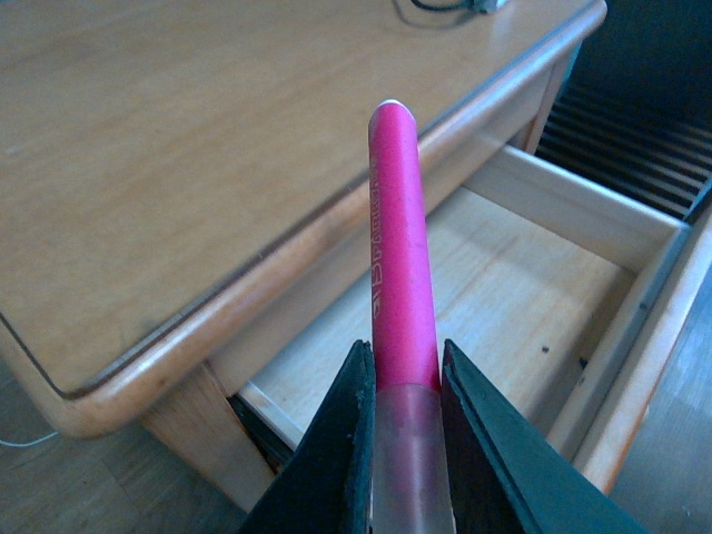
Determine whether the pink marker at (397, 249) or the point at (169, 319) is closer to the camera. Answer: The pink marker at (397, 249).
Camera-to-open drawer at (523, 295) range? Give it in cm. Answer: ~41.9cm.
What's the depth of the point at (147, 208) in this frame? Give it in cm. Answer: ~21.4cm.
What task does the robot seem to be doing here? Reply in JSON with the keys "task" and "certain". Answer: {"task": "holding a pink marker-like object over an open drawer, perhaps to put it in or after taking it out", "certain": false}
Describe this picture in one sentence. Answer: A dark two-fingered gripper holds a slim pink object with a greyish lower end in front of a wooden desk with its drawer open.
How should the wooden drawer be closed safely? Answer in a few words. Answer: Push its front in gently, gripper clear.
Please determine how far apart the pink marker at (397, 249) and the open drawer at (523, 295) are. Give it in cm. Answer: ~33.8cm.
